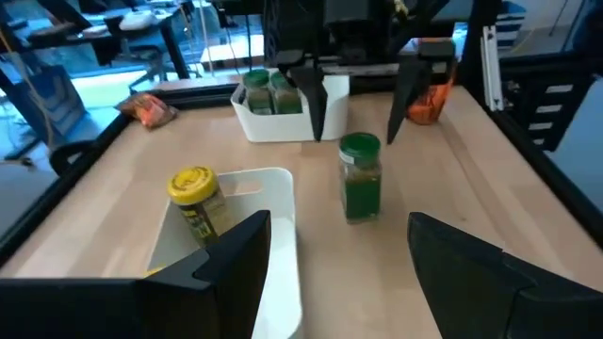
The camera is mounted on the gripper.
Prompt: With 12 o'clock as straight ahead, which is closer to the direction of the brown packet at 141,106 for a viewer at the camera looking where it looks: 3 o'clock or 9 o'clock?
(A) 3 o'clock (B) 9 o'clock
Response: B

Prompt: If the arm must approach the brown packet at 141,106 from the side without crossing over the green-lidded jar at 359,144 in the image, should it come from the right or left?
(A) left (B) right
Response: A

Prompt: If the two objects were actually the same size, which would look bigger in the image, the brown packet at 141,106 or the green-lidded jar at 359,144?
(A) the brown packet (B) the green-lidded jar
Response: B

